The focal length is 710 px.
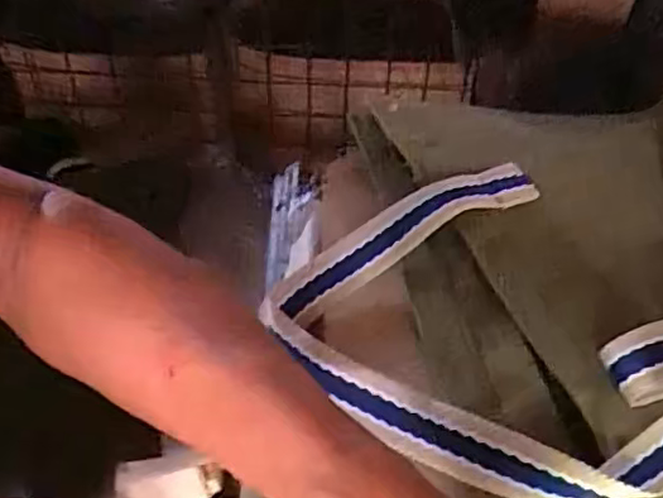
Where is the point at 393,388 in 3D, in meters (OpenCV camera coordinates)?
(0.031, 0.069, 0.349)

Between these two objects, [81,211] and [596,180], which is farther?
[596,180]

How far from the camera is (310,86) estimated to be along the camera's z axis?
1.033 m

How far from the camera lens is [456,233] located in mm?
398

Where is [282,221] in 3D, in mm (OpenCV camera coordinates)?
(-33, -19, 481)

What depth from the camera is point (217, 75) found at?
1.070 m

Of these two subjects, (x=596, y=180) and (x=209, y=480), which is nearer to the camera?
(x=596, y=180)

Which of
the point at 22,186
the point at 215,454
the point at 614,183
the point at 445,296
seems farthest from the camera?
the point at 614,183

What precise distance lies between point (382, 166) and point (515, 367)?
16.1cm

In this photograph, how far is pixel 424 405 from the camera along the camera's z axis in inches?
13.56

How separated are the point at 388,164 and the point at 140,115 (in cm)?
73.2

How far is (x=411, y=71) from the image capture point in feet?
3.438

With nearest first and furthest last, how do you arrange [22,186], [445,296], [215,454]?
[215,454], [22,186], [445,296]

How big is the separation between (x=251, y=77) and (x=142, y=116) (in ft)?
0.611

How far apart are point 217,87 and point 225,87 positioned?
0.037ft

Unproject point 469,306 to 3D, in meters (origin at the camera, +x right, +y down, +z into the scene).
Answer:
(0.076, 0.032, 0.389)

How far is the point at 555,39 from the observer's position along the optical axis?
0.912 meters

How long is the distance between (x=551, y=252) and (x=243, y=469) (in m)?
0.217

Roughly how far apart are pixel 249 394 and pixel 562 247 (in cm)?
22.0

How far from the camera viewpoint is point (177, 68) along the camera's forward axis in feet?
3.475

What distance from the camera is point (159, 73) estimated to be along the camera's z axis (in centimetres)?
106.9

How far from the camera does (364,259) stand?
412mm
